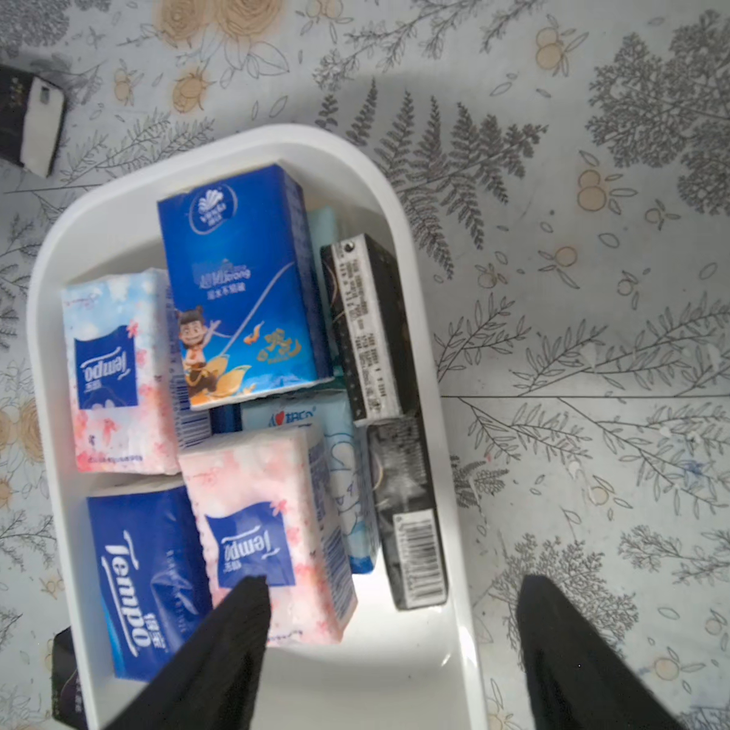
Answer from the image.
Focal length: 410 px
Based on the photo, which is closer to the gripper's fingertips: the white storage box at pixel [401, 673] or the black packet at pixel [3, 110]?
Answer:
The white storage box.
Is the cartoon blue packet at pixel [235, 226] down or up from the black packet at pixel [3, 110], going by the image?
Answer:
Down.
Keeping the cartoon blue packet at pixel [235, 226] fixed, does the gripper need to slide rightward to come in line with it?
Answer:
No.
